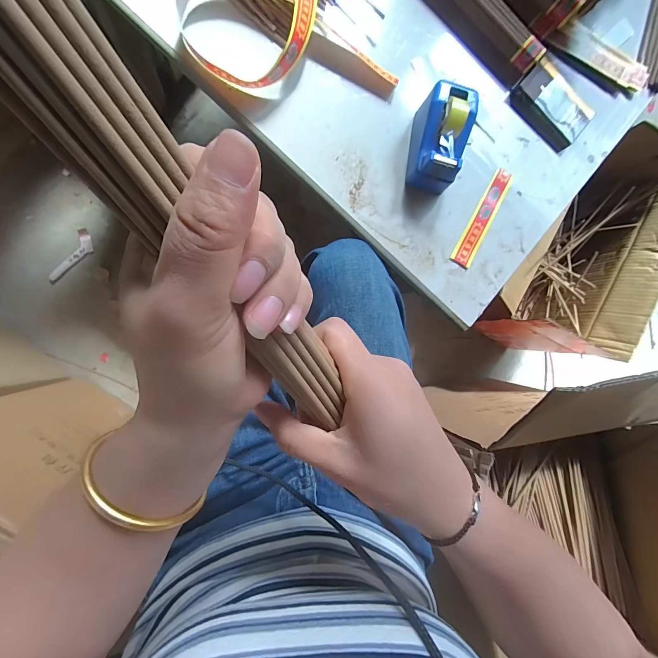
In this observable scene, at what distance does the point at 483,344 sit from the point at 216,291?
884mm

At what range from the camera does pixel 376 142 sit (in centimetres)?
39.1

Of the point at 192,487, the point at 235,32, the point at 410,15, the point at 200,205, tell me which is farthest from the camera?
the point at 410,15

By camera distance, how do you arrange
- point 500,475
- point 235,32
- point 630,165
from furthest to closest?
point 630,165, point 500,475, point 235,32

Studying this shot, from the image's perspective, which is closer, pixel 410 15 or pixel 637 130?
pixel 410 15

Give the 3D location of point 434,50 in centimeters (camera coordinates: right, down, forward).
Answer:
(12.9, -34.0, 39.9)

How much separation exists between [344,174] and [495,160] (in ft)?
0.648

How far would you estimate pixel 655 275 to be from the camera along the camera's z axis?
619 mm

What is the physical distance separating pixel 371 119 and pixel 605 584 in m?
0.836

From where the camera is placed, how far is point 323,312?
0.367m

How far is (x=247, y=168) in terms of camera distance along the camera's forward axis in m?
0.097

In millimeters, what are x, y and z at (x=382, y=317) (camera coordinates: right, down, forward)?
(61, -13, 369)

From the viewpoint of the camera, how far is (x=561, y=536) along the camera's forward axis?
55.6 cm

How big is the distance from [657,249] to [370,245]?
635mm

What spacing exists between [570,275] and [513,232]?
427mm

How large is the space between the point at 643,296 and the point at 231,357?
31.87 inches

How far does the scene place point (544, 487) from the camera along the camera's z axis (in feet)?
1.841

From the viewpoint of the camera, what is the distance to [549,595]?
0.207 meters

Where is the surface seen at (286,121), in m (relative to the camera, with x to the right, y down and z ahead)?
(-0.049, -0.238, 0.376)

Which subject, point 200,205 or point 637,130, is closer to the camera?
point 200,205

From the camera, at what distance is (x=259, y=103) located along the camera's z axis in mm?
370

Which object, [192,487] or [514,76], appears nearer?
[192,487]

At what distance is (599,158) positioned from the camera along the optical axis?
43.4cm
